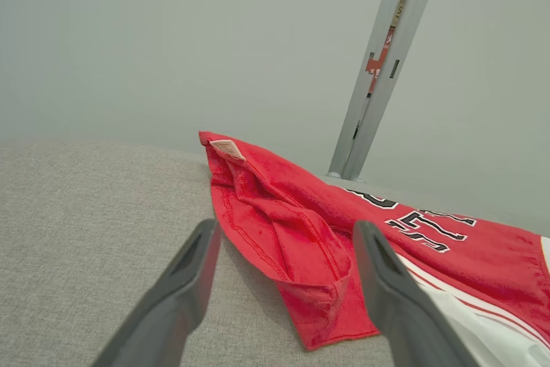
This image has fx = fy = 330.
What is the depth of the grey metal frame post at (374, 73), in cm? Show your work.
Physical size ~ 7.7 cm
Opposite edges: (360, 68), (396, 81)
Size in the image = sqrt((396 - 360)**2 + (81 - 68)**2) = 38 px
Distance = focal length * physical size / size in the image = 330 * 7.7 / 38 = 66.9 cm
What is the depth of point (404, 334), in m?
0.07
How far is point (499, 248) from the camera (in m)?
0.31
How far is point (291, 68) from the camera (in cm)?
63.7
